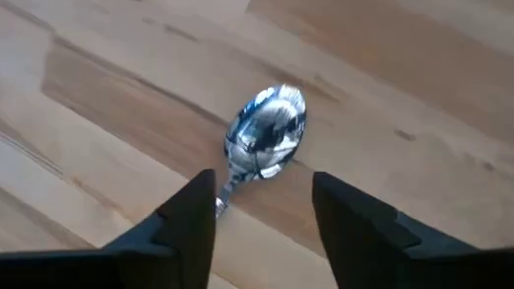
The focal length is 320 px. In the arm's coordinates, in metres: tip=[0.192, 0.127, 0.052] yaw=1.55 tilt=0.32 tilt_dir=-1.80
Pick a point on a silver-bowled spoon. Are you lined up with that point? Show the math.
Silver-bowled spoon: at (266, 129)
Spot straight below the gripper: (297, 136)
Error right in the picture ≈ -0.015 m
Error up in the picture ≈ 0.003 m
Picture right, in the arm's axes = (cos(yaw), sin(yaw)) = (cos(1.55), sin(1.55)) = (0.021, 1.000)
Picture up, in the arm's axes = (-sin(yaw), cos(yaw)) = (-1.000, 0.021)
Move = error right × picture right + error up × picture up = -0.015 × (0.021, 1.000) + 0.003 × (-1.000, 0.021) = (-0.003, -0.015) m
Target = tip + move = (0.192, 0.127) + (-0.003, -0.015) = (0.189, 0.112) m
Distance to move = √((-0.003)² + (-0.015)²) = 0.015 m
Lined up (within 0.02 m)? 0.015 < 0.02, so yes
